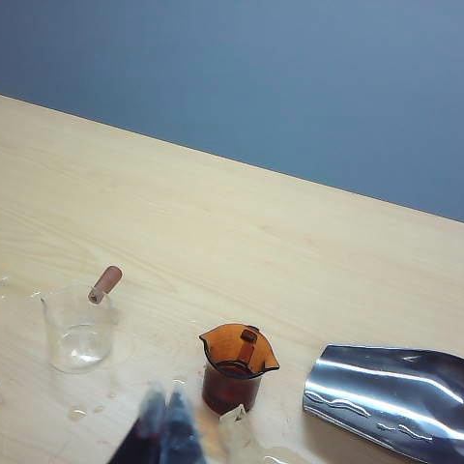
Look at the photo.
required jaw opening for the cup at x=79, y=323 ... 0.070 m
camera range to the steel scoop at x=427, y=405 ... 0.399 m
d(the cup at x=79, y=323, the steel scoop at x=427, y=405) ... 0.345 m
